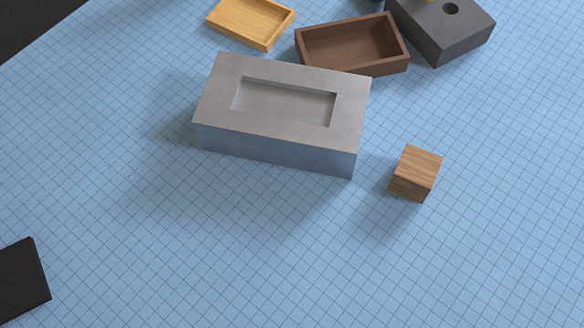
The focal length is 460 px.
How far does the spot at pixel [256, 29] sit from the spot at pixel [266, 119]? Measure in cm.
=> ~16.4 cm.
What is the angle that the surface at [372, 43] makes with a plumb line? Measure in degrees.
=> ~90 degrees.
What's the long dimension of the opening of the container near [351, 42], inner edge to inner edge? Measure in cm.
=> ~9.9 cm.
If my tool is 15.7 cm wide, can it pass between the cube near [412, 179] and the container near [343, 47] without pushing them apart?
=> No.
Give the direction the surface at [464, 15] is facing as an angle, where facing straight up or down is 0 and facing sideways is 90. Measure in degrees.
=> ~0 degrees.
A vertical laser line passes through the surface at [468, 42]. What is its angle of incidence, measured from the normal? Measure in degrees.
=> ~89 degrees.
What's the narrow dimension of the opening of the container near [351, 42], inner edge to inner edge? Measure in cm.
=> ~5.8 cm.
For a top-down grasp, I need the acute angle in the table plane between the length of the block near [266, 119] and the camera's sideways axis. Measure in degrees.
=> ~13 degrees.
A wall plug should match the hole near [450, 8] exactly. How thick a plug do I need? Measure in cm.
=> ~1.8 cm.
